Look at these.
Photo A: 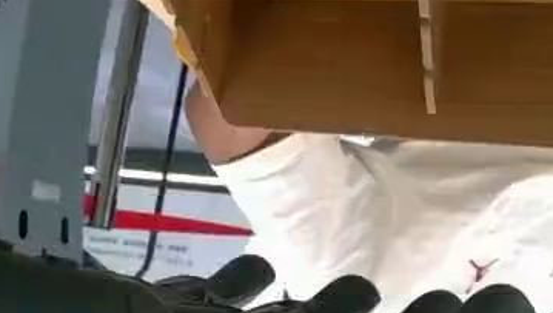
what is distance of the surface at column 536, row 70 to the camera Close to 10.5 in.
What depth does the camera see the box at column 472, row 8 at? The depth is 11.1 in.
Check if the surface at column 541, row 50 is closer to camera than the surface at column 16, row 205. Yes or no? yes
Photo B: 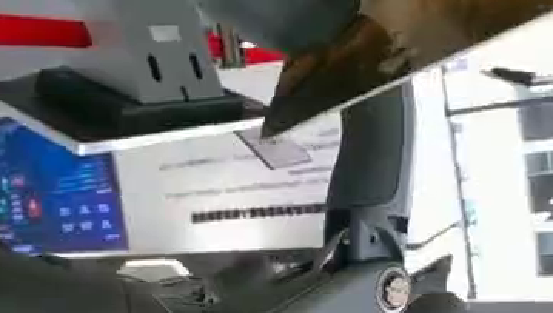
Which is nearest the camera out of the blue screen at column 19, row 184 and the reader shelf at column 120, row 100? I'd say the reader shelf.
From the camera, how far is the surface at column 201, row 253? 247.0 in or so.
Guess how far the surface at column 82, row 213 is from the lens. Looks like 264.0 in.
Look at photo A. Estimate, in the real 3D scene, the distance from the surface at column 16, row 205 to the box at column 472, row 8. 41.0 in or so.
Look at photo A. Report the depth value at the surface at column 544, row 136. Around 10.2 in.
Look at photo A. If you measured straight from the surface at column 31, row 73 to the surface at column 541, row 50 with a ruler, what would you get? That's roughly 42.8 in.
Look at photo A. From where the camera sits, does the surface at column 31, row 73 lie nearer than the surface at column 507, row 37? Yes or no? no
